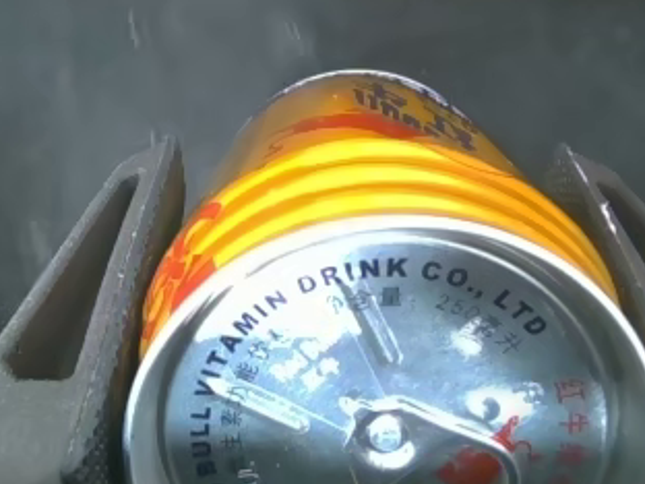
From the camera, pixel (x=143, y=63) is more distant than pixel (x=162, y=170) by 52 mm.
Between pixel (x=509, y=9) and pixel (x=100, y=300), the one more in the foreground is pixel (x=100, y=300).
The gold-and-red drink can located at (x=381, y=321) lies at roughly 81 mm from the camera.
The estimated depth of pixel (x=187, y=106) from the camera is 172 mm.
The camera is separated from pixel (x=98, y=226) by 109 mm.
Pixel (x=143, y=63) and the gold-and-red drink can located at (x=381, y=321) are 116 mm apart.
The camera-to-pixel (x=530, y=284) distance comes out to 80 mm.
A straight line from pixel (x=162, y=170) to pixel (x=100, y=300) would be 31 mm long.
